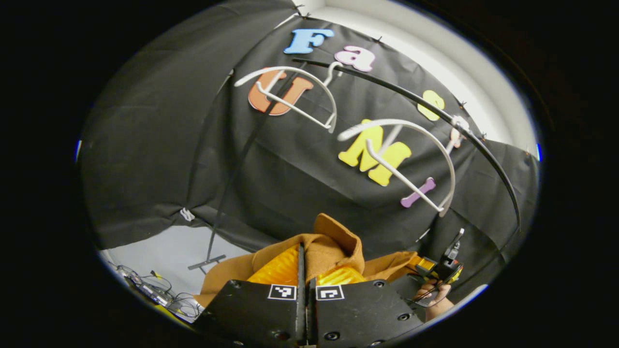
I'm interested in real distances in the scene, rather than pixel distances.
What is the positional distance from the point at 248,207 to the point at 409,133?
1.134 m

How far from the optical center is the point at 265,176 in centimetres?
86.0

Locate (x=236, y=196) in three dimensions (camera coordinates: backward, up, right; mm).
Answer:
(-941, -148, -475)

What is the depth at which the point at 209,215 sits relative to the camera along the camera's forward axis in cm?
97.6

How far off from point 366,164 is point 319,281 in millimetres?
782

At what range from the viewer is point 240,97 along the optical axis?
2.249ft

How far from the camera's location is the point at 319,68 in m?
0.638

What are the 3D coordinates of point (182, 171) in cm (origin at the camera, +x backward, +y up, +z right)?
(-70.8, 3.8, -76.6)

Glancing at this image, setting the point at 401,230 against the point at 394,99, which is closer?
the point at 394,99

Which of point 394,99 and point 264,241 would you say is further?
point 264,241

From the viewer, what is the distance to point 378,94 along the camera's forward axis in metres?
0.647

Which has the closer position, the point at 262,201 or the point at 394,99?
the point at 394,99

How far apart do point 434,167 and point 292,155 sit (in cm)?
83.2

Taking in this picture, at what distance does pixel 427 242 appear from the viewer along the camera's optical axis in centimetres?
75.5

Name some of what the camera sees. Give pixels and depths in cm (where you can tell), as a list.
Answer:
- curved black metal rail [442,115]
- brown cotton garment [333,239]: 13.1 cm
- empty white plastic hanger [295,94]

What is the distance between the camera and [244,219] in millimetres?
1042

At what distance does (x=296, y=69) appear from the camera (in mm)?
212

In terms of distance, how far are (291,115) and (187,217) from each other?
3.607 feet
